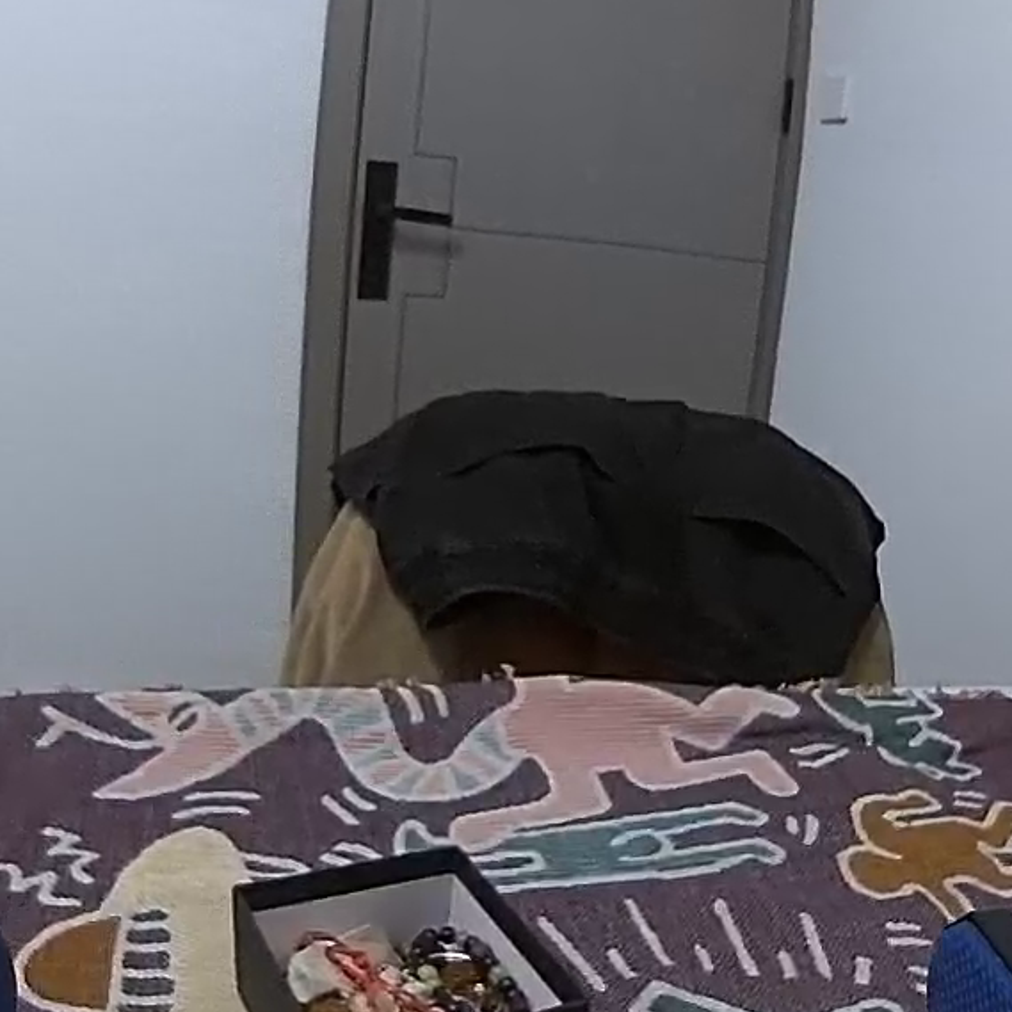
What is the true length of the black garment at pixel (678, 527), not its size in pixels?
19.3 in

